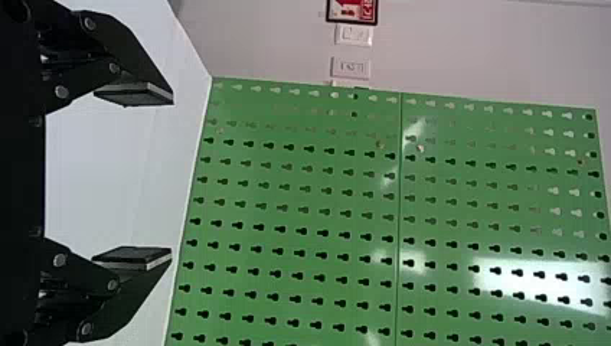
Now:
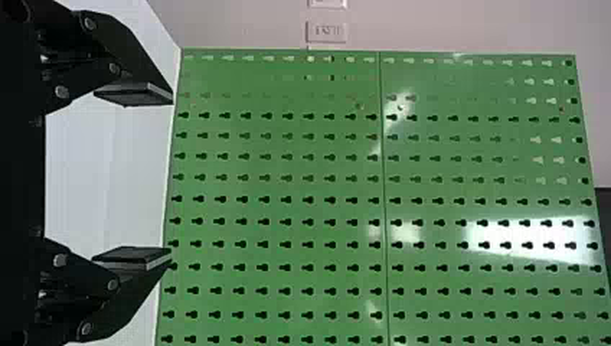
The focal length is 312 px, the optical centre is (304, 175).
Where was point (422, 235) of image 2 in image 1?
[434, 278]
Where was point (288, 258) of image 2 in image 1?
[299, 290]
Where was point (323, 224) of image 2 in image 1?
[336, 258]
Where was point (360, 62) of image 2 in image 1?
[383, 102]
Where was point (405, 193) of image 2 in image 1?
[419, 235]
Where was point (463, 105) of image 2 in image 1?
[481, 151]
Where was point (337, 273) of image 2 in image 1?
[347, 309]
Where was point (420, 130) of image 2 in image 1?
[437, 172]
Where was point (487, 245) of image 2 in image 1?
[499, 294]
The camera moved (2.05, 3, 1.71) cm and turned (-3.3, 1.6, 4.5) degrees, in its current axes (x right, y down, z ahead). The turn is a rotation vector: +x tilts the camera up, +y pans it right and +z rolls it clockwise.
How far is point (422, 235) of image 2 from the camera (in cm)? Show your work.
Same point in image 1: (434, 278)
Lens distortion: small
Corrected for the turn = (434, 278) rotated by (3.3, -1.6, -4.5) degrees = (429, 248)
Shift in y = 248 - 235 = 13 px
Pixels from centre = 248 - 175 = 73 px
Depth = (focal length × move down - pixels from centre × move ahead) / shift = (312 × 3 - 73 × 1.71) / 13 = (936 - 124.83) / 13 = 811.17 / 13 = 62.4 cm
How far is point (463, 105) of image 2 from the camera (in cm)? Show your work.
Same point in image 1: (481, 151)
Lens distortion: small
Corrected for the turn = (481, 151) rotated by (3.3, -1.6, -4.5) degrees = (468, 120)
Shift in y = 120 - 105 = 15 px
Pixels from centre = 120 - 175 = -55 px
Depth = (focal length × move down - pixels from centre × move ahead) / shift = (312 × 3 - (-55) × 1.71) / 15 = (936 - (-94.05)) / 15 = 1030.05 / 15 = 68.7 cm
